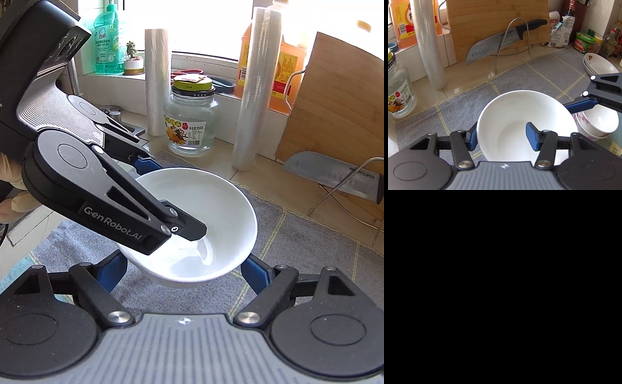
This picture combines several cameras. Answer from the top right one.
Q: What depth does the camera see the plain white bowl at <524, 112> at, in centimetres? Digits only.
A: 17.8
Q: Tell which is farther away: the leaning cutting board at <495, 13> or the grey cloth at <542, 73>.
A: grey cloth
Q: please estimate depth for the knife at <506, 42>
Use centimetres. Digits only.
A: 36.0
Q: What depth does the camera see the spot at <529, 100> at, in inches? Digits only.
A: 6.9
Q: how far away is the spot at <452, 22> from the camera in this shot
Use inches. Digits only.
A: 10.5
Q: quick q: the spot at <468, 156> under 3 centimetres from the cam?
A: no
